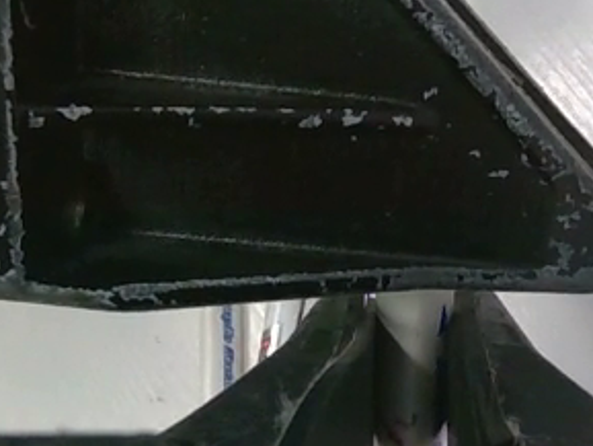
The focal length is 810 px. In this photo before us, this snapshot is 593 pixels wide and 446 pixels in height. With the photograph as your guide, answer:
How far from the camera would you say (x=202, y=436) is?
0.263 feet

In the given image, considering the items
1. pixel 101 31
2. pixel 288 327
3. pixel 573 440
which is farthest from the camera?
pixel 288 327

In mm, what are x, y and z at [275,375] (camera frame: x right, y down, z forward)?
(-2, 18, 99)

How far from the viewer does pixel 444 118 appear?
0.330ft

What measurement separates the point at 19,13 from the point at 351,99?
3.8cm

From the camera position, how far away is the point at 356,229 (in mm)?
106

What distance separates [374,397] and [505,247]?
3.7 centimetres

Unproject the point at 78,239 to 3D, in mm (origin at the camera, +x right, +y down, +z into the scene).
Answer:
(-26, 2, 104)

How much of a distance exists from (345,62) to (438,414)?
6.0 cm

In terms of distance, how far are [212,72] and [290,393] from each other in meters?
0.039

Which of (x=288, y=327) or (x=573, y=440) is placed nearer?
(x=573, y=440)

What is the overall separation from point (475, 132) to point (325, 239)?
0.024m

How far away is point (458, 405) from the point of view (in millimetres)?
117

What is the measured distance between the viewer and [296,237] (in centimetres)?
10.7

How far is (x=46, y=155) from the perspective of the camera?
0.315 ft

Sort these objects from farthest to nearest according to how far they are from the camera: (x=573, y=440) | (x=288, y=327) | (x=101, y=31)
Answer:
1. (x=288, y=327)
2. (x=101, y=31)
3. (x=573, y=440)

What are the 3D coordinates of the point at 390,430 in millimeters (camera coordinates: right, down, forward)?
(15, 33, 129)

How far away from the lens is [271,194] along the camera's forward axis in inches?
4.10

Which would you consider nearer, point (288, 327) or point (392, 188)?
point (392, 188)

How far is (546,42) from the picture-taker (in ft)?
0.762

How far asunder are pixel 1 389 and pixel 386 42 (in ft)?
0.786

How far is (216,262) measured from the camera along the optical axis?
0.342ft

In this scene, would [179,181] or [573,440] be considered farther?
[179,181]
